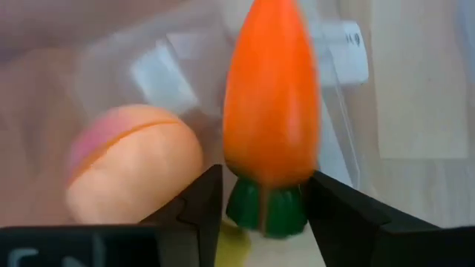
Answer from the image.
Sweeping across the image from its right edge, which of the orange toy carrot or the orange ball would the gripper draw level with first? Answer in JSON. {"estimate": "the orange toy carrot"}
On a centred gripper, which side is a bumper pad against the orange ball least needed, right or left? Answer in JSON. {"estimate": "right"}
